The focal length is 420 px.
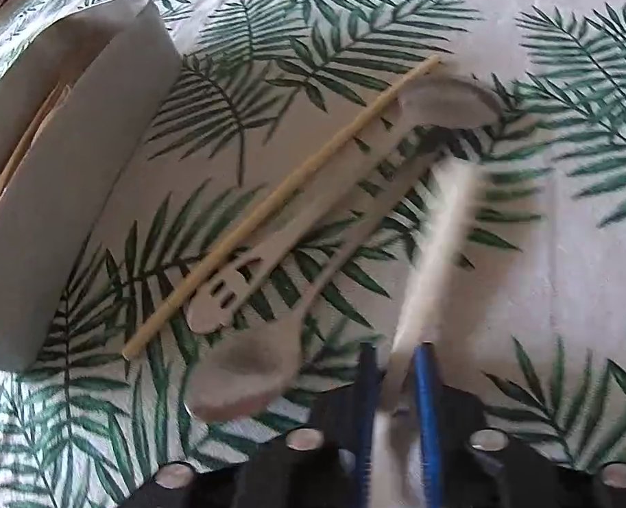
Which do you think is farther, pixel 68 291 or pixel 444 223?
pixel 68 291

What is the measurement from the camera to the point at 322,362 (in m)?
0.13

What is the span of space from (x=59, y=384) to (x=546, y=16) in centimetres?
31.7

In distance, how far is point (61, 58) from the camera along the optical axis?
24.2cm

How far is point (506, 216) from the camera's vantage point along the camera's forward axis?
14.1 centimetres

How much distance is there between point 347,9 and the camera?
227mm

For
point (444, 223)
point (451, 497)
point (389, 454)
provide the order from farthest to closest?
point (444, 223)
point (389, 454)
point (451, 497)

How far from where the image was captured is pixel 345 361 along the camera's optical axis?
0.13 metres

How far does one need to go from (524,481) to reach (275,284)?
0.11 meters

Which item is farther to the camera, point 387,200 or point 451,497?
point 387,200

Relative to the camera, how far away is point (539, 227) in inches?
5.34

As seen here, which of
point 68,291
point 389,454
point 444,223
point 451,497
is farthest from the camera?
point 68,291

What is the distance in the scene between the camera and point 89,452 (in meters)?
0.14

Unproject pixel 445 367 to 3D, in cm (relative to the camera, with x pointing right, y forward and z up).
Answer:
(4.0, 12.3, -3.5)

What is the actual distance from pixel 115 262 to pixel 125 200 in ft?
0.11

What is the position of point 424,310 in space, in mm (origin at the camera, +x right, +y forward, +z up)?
(36, 132, -18)

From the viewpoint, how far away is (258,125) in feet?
0.63

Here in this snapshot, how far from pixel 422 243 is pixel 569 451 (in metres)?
0.09

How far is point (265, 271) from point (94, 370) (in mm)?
84

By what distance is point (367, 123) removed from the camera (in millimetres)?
175

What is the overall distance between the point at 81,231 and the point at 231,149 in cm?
8.3

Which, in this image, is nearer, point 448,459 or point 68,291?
point 448,459

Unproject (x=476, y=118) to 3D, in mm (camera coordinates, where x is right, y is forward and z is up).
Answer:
(67, 162, 58)
